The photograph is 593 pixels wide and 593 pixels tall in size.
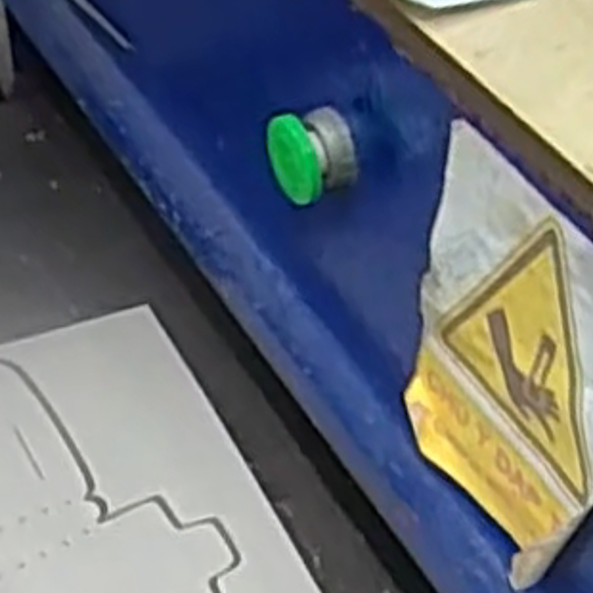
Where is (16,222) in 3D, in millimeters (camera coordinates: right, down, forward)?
(-195, -51, 921)

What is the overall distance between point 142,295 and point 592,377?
1.457 ft

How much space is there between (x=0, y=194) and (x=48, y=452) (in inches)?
10.76

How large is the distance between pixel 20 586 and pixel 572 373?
363 millimetres

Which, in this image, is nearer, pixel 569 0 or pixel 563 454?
pixel 563 454

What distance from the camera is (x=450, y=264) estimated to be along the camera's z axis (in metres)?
0.511

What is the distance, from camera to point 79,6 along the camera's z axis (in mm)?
812

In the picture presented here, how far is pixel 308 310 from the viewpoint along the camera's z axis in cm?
67.5

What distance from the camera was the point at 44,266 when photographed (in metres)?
0.873

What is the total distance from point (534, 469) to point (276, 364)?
0.185 m

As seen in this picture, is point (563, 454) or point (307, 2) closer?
point (563, 454)

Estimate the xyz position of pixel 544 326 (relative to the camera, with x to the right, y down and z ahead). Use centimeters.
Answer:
(9.1, 1.1, 46.7)

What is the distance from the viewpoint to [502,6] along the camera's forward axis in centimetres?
53.7

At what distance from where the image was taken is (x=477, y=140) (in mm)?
472

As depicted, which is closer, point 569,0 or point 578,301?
point 578,301

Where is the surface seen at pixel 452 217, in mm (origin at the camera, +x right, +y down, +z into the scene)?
(61, -31, 500)

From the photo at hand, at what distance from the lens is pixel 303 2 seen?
0.580 meters

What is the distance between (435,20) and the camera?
527 mm

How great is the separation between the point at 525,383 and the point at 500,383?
0.027 metres

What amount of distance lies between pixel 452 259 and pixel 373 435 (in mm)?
127

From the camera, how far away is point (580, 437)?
460mm
